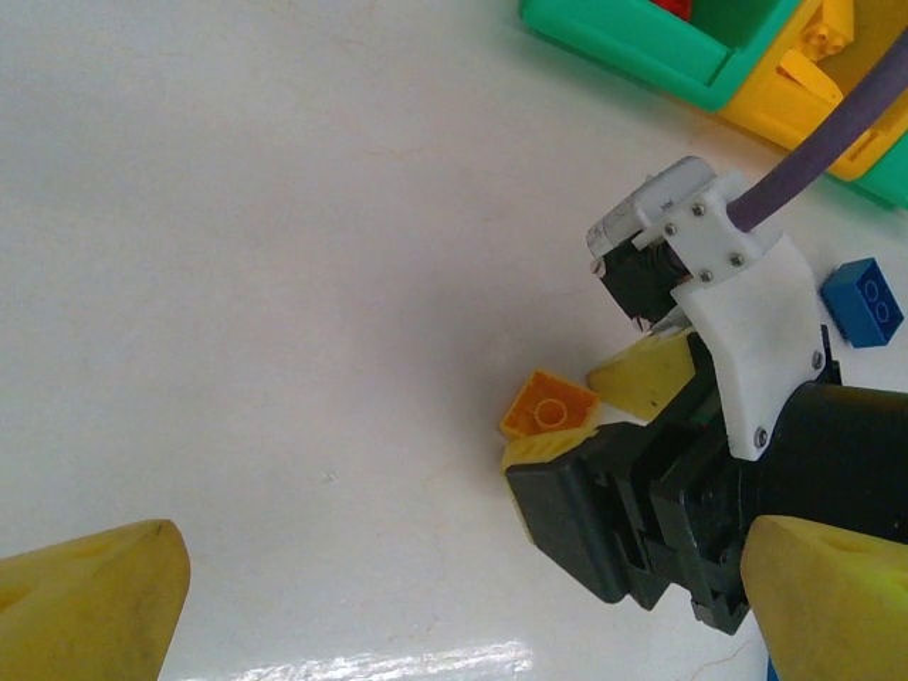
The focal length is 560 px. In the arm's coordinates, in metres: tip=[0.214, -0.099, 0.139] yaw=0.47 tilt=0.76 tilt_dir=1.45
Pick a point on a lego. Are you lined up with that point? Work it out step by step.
Lego: pixel (859, 298)
Spot straight below the gripper: (303, 485)
Error right in the image: about 0.325 m
Error up in the image: about 0.095 m
Image right, in the arm's axes = (cos(yaw), sin(yaw)) = (cos(0.47), sin(0.47)) = (0.892, 0.453)
Image up, in the arm's axes = (-sin(yaw), cos(yaw)) = (-0.453, 0.892)
Move = error right * image right + error up * image up = 0.325 * (0.892, 0.453) + 0.095 * (-0.453, 0.892) = (0.247, 0.232) m
Target = tip + move = (0.214, -0.099) + (0.247, 0.232) = (0.461, 0.133) m
Distance to move = sqrt(0.247^2 + 0.232^2) = 0.339 m
Lined up (within 0.02 m)? 0.339 >= 0.02, so no
